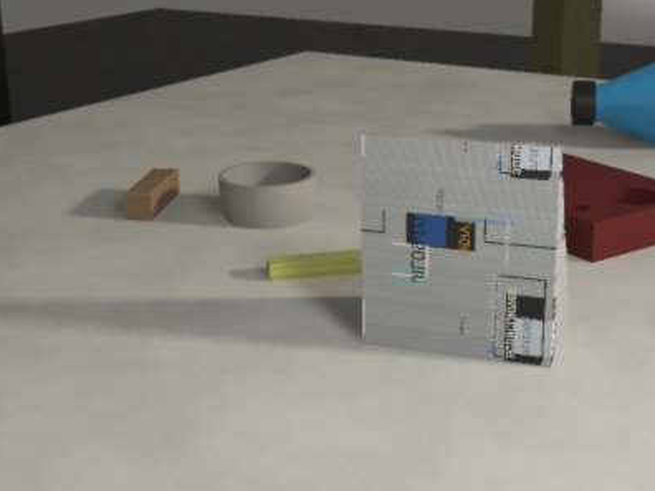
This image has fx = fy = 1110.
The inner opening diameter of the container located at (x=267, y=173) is 4.8 centimetres.
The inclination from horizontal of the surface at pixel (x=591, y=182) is 0 deg.
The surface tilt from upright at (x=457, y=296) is 0 deg.
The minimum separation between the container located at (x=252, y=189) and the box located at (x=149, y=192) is 3.5 centimetres.
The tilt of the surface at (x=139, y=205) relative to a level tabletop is 90 deg.
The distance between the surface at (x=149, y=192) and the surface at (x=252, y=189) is 6.2 centimetres.
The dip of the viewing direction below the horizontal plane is 19 deg.
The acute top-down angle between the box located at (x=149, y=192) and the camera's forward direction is 9 deg.
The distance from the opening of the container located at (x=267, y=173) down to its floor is 1.8 centimetres.
